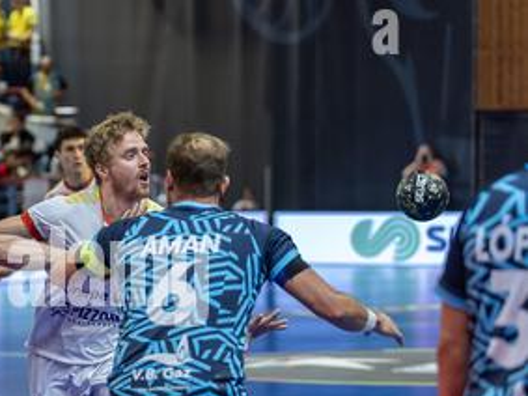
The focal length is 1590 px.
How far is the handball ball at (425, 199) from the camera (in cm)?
900.0
